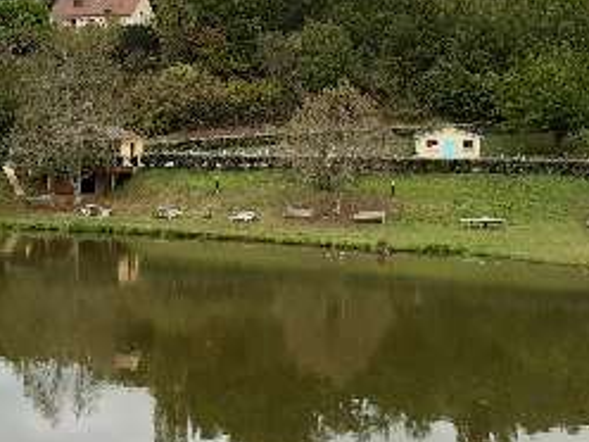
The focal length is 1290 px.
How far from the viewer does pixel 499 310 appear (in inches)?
1207

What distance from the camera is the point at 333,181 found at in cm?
4706

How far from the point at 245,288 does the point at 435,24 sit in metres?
33.5

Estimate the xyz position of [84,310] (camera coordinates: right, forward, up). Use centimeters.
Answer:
(-489, 2970, -207)

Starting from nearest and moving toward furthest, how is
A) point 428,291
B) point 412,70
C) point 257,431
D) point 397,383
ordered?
point 257,431
point 397,383
point 428,291
point 412,70

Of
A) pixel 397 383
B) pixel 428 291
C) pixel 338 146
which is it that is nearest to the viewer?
pixel 397 383

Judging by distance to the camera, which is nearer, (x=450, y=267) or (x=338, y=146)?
(x=450, y=267)

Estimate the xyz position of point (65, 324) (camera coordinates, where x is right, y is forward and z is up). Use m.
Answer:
(-5.01, 27.89, -2.26)

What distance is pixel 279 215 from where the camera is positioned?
46633 mm

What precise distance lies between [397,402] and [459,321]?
826 cm

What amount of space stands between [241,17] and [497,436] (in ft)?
170

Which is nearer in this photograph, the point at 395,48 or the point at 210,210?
the point at 210,210

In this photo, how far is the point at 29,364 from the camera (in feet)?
77.6

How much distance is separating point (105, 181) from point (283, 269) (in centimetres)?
1622

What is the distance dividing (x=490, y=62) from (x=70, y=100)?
835 inches

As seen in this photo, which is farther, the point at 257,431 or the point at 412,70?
the point at 412,70

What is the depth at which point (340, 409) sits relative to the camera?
66.7ft

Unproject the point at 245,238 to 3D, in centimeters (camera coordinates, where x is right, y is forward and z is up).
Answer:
(-161, 4221, -59)

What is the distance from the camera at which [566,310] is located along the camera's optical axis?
30.7m

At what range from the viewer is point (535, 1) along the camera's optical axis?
6419 cm

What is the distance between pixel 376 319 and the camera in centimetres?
2952

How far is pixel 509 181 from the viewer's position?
47.7 metres

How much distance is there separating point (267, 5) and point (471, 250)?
33487 mm
